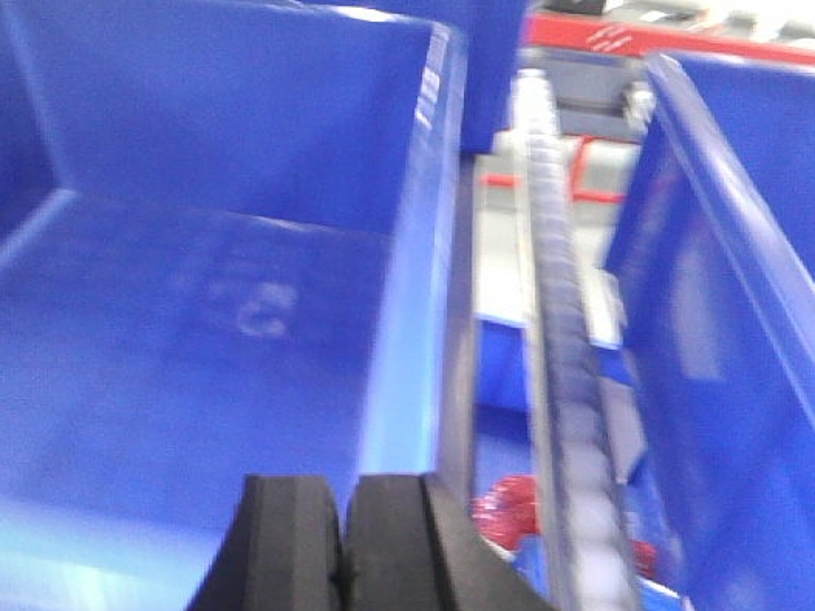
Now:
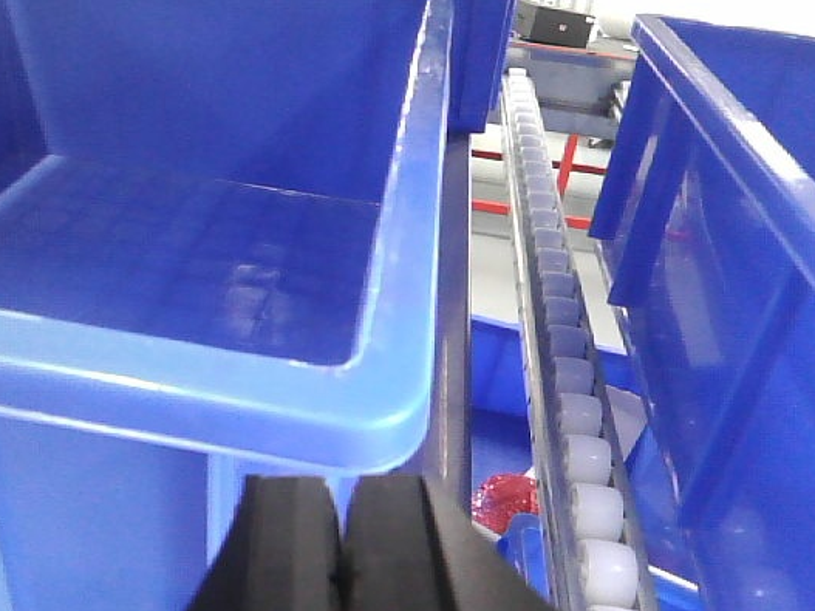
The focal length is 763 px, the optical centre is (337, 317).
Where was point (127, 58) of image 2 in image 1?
[135, 96]
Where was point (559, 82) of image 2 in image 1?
[574, 82]
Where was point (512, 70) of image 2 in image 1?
[526, 72]
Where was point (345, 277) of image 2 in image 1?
[354, 322]
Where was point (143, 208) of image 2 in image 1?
[153, 247]
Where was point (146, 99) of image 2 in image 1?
[154, 136]
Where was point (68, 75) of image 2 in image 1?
[77, 113]
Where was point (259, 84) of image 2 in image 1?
[266, 122]
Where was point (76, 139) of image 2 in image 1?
[86, 175]
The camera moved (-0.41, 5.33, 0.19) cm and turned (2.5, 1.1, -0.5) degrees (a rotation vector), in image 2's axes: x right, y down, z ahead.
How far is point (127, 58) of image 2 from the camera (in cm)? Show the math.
In image 1: (135, 96)
Lens distortion: small
Corrected for the turn = (135, 96) rotated by (-2.5, -1.1, 0.5) degrees = (123, 129)
Shift in y = 129 - 58 = 71 px
Pixels from centre = 129 - 317 = -188 px
Depth = (focal length × move down - pixels from centre × move ahead) / shift = (763 × 5.33 - (-188) × 0.19) / 71 = (4066.79 - (-35.72)) / 71 = 4102.51 / 71 = 57.8 cm
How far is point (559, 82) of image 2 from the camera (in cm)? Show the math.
In image 1: (574, 82)
Lens distortion: small
Corrected for the turn = (574, 82) rotated by (-2.5, -1.1, 0.5) degrees = (557, 121)
Shift in y = 121 - 82 = 39 px
Pixels from centre = 121 - 317 = -196 px
Depth = (focal length × move down - pixels from centre × move ahead) / shift = (763 × 5.33 - (-196) × 0.19) / 39 = (4066.79 - (-37.24)) / 39 = 4104.03 / 39 = 105.2 cm
